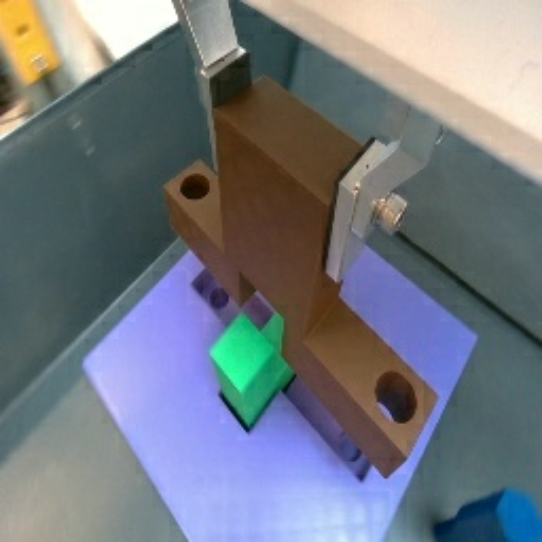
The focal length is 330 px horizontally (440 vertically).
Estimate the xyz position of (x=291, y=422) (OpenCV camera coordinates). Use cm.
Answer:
(1.9, 8.4, 24.3)

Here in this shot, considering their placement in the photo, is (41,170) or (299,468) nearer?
(299,468)

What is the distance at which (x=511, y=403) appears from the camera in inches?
11.64

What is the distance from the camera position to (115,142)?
0.311 meters

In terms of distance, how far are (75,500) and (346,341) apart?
25.4 cm

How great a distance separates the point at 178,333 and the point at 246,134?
0.594 ft

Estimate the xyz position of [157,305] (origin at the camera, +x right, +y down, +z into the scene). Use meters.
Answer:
(-0.094, 0.023, 0.289)

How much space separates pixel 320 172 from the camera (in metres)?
0.118

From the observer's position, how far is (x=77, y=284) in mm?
323

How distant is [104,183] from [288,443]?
0.803 feet

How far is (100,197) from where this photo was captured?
0.316 m

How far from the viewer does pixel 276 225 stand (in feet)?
0.453

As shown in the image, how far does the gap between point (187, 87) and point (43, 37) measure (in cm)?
12.7

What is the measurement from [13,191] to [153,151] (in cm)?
12.4

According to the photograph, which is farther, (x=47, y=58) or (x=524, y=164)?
(x=47, y=58)

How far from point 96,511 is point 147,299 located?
13.6 centimetres

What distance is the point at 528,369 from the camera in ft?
1.013

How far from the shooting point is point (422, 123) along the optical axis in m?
0.089

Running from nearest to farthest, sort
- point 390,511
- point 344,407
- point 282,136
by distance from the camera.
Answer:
point 282,136 < point 344,407 < point 390,511

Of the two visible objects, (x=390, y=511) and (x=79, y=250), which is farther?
(x=79, y=250)

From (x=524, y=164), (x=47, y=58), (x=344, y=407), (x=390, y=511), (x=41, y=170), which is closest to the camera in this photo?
(x=524, y=164)

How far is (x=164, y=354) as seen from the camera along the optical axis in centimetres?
26.9

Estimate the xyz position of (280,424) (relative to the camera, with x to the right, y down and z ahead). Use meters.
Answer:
(0.011, 0.085, 0.242)
